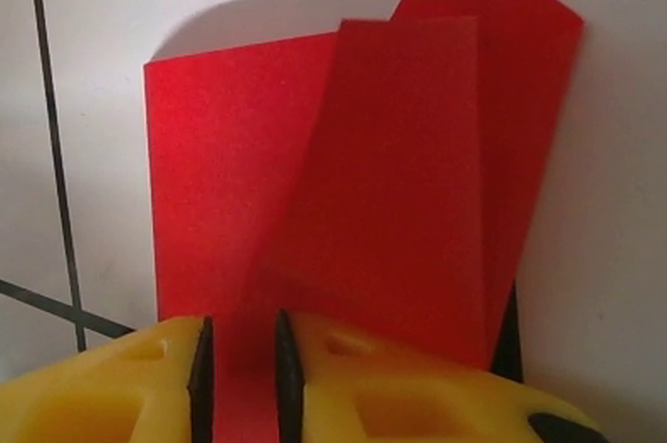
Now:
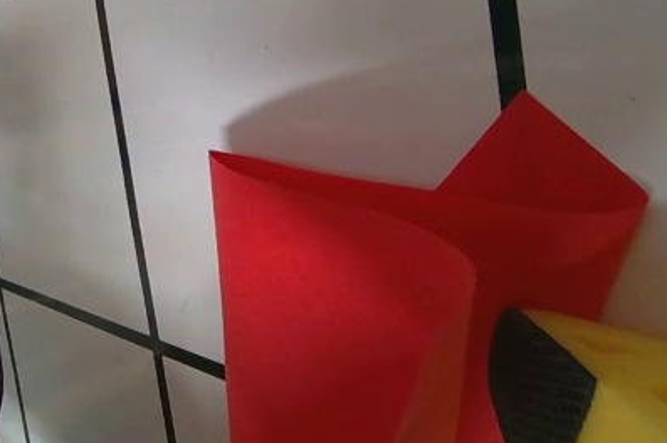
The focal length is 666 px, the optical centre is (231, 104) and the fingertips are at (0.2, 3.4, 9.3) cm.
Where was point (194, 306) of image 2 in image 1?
[118, 272]
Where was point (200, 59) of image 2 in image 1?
out of view
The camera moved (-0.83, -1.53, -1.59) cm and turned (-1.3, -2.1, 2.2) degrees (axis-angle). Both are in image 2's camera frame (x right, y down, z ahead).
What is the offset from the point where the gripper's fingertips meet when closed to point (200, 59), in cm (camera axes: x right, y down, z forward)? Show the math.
Same point in image 1: out of view, so can't triangulate
Estimated depth ≈ 13.7 cm
Right of the camera = (x - centre x) × depth / focal length = (200 - 231) × 13.7 / 666 = -0.6 cm
Down from the camera = (y - centre y) × depth / focal length = (59 - 104) × 13.7 / 666 = -0.9 cm
Offset = (right, down, depth) - fingertips = (-0.6, -0.9, 13.7) - (0.2, 3.4, 9.3) = (-0.8, -4.3, 4.4) cm
If I closed now, would that point be between the fingertips? no
